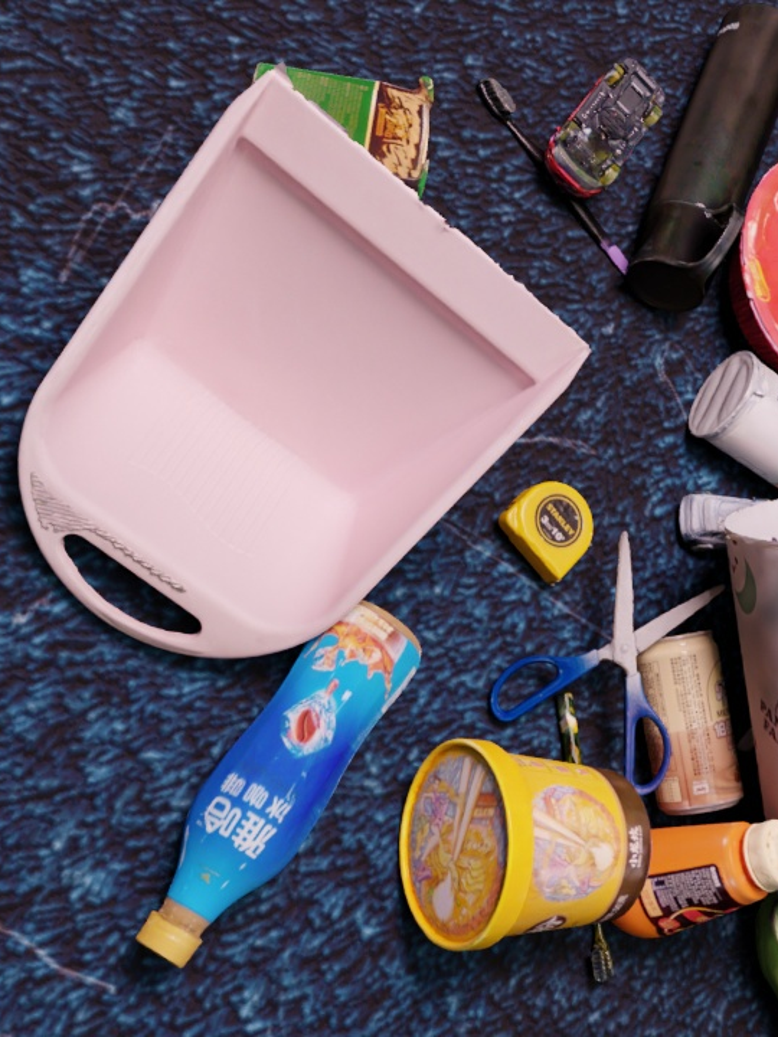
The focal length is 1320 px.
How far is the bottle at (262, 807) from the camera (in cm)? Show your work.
Opposite edges: (387, 612), (158, 955)
True size across the view ≈ 23.1 cm
Size in the image = √((387 − 158)² + (955 − 612)²) = 412 px
Depth = focal length × true size ÷ size in the image = 1320 × 23.1 ÷ 412 = 74.0 cm
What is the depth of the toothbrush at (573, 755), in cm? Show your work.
Opposite edges: (566, 691), (604, 983)
True size across the view ≈ 19.1 cm
Size in the image = √((604 − 566)² + (983 − 691)²) = 294 px
Depth = focal length × true size ÷ size in the image = 1320 × 19.1 ÷ 294 = 85.8 cm
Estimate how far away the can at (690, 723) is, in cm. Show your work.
Opposite edges: (670, 636), (702, 813)
True size across the view ≈ 12.1 cm
Size in the image = √((702 − 670)² + (813 − 636)²) = 180 px
Depth = focal length × true size ÷ size in the image = 1320 × 12.1 ÷ 180 = 88.7 cm
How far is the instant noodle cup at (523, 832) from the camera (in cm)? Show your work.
Opposite edges: (398, 845), (650, 845)
True size across the view ≈ 15.0 cm
Size in the image = 650 − 398 = 252 px
Depth = focal length × true size ÷ size in the image = 1320 × 15.0 ÷ 252 = 78.6 cm
